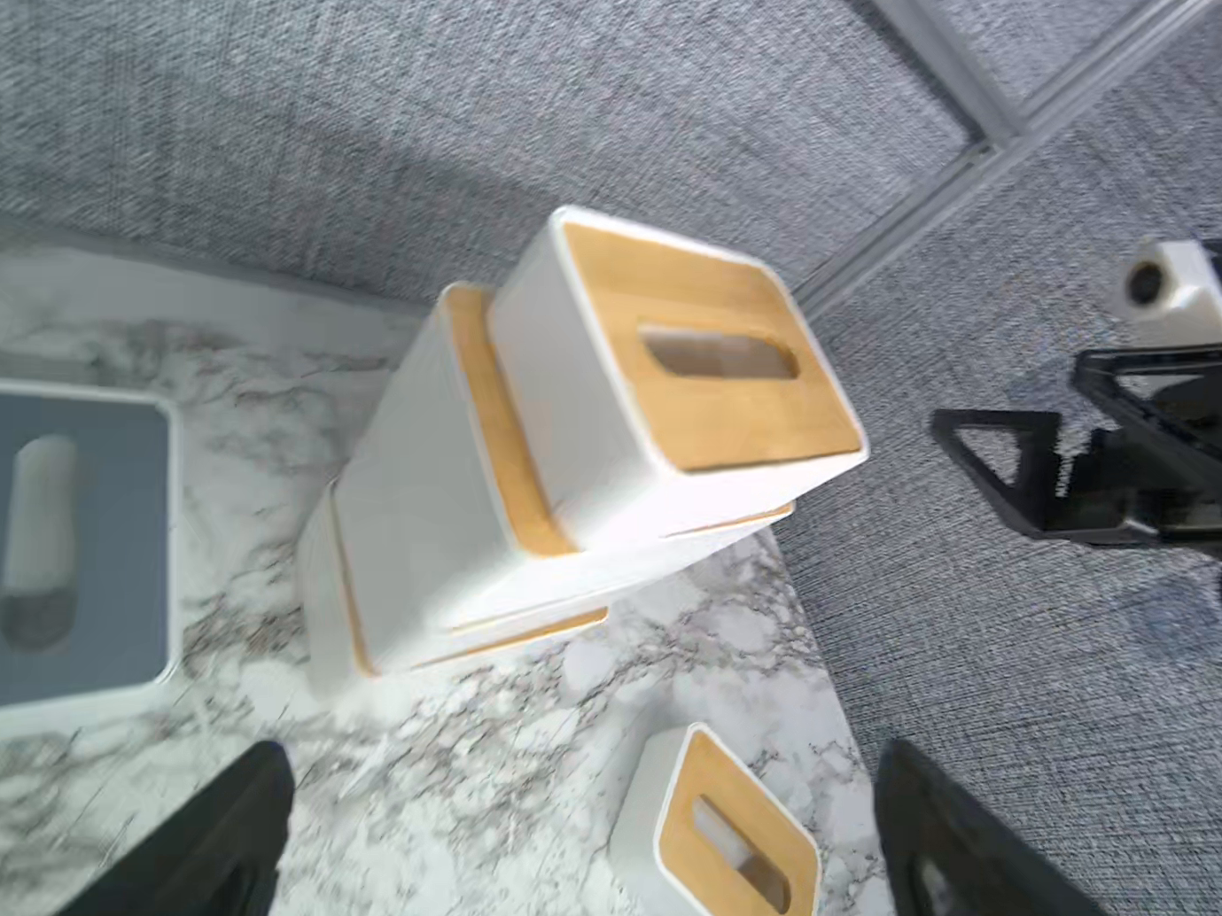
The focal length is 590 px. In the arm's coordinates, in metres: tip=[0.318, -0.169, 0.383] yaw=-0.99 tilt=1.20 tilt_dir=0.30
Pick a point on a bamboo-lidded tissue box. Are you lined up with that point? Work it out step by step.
Bamboo-lidded tissue box: pixel (685, 412)
Where the gripper would land if lowered vertically: (188, 869)
Gap right in the picture ≈ 0.077 m
Gap up in the picture ≈ 0.125 m
Picture right, in the arm's axes = (cos(yaw), sin(yaw)) = (cos(-0.99), sin(-0.99)) = (0.549, -0.836)
Picture up, in the arm's axes = (-sin(yaw), cos(yaw)) = (0.836, 0.549)
Move = gap right × picture right + gap up × picture up = 0.077 × (0.549, -0.836) + 0.125 × (0.836, 0.549) = (0.147, 0.004) m
Goal = tip + move = (0.318, -0.169) + (0.147, 0.004) = (0.465, -0.165) m
Distance to move = √(0.147² + 0.004²) = 0.147 m
Lined up (within 0.02 m)? 0.147 ≥ 0.02, so no
